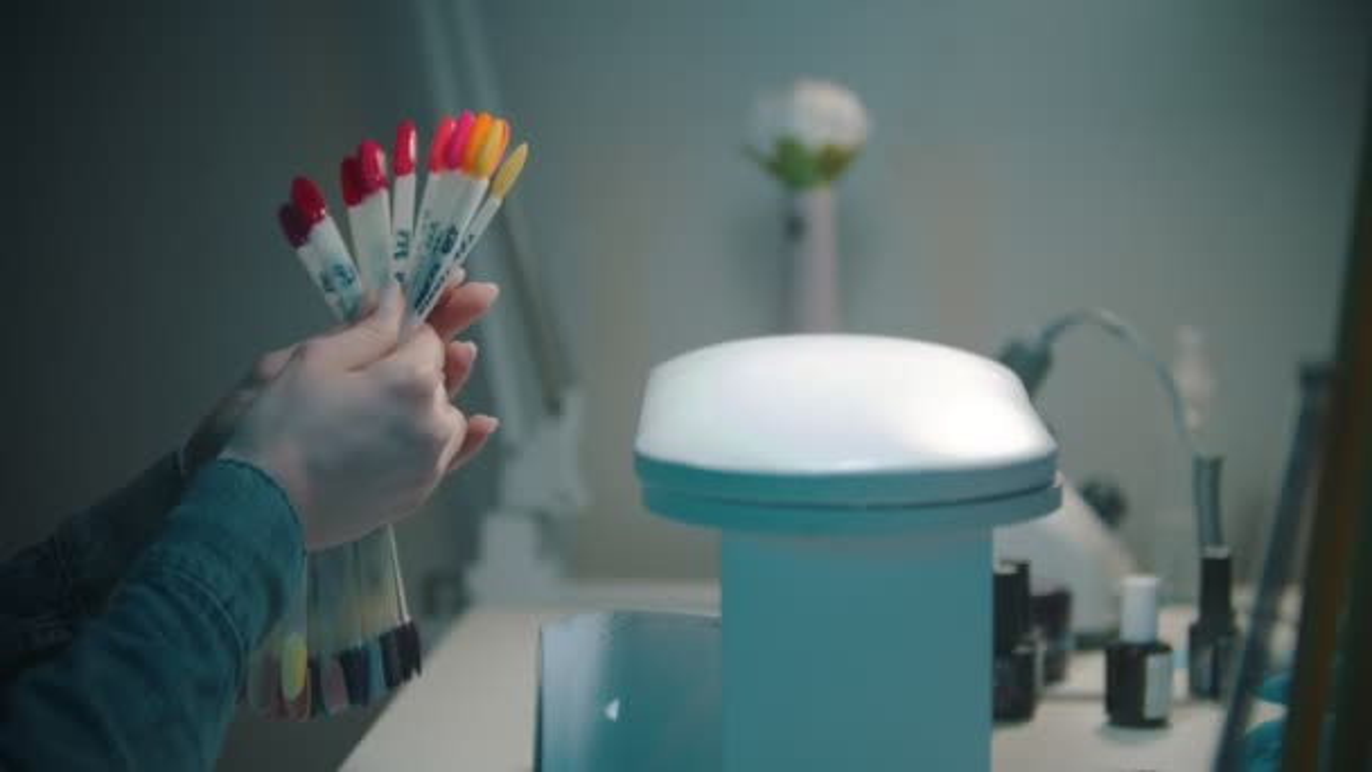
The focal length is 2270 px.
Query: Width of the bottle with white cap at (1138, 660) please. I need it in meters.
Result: Somewhere near 0.03 m.
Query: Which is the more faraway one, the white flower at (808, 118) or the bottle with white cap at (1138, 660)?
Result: The white flower is the more distant one.
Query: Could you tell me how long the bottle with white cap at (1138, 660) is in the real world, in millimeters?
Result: It comes to about 75 mm.
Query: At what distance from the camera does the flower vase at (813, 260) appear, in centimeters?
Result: Looks like 157 cm.
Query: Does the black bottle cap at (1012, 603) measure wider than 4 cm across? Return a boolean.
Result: False
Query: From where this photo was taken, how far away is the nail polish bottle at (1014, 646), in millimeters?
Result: 1137 mm.
